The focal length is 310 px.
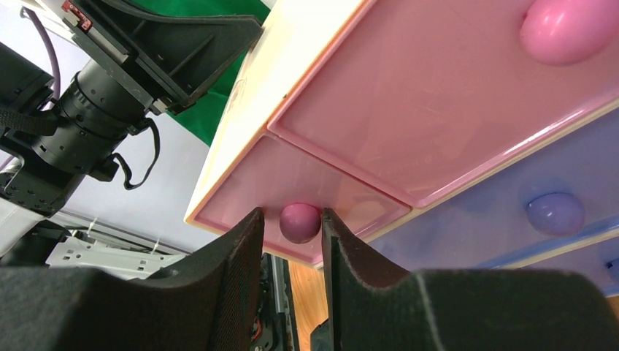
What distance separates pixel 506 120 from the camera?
100mm

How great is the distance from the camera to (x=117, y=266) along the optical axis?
0.466 meters

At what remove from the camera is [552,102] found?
0.093 m

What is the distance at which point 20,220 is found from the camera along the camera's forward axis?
341 mm

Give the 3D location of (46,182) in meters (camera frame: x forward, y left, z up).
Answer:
(0.281, 0.235, -0.008)

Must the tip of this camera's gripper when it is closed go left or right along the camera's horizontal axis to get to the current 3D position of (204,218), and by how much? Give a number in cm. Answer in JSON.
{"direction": "left", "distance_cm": 4.5}

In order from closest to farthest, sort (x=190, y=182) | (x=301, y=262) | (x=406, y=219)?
(x=406, y=219), (x=301, y=262), (x=190, y=182)

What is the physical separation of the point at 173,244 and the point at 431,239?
81.8 centimetres

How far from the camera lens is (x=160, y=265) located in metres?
0.487

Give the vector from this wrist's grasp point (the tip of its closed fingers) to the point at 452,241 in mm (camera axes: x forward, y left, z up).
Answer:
(13, -81, -16)

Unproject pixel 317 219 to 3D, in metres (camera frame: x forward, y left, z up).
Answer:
(0.142, -0.005, -0.020)

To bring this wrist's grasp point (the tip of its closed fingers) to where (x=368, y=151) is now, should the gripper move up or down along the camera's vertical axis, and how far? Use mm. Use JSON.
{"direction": "up", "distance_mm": 27}

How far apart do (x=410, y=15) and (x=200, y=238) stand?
0.865 metres

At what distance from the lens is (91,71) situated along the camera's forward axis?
24.2 cm

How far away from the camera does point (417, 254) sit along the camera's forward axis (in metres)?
0.176

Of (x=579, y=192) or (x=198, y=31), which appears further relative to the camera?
(x=198, y=31)

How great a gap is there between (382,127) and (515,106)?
4.0 cm

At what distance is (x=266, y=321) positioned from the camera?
0.506 m

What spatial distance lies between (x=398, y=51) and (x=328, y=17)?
28mm

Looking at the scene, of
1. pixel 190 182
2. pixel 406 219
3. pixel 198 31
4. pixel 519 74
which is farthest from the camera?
pixel 190 182

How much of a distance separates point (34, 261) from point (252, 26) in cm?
46.3

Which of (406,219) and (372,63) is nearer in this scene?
(372,63)

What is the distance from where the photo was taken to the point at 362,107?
100mm

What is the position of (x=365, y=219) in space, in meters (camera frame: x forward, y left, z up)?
(0.147, -0.027, -0.021)

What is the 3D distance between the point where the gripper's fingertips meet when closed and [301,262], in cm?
4.3

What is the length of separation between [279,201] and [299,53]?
0.210 feet

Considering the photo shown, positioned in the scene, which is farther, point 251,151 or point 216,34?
point 216,34
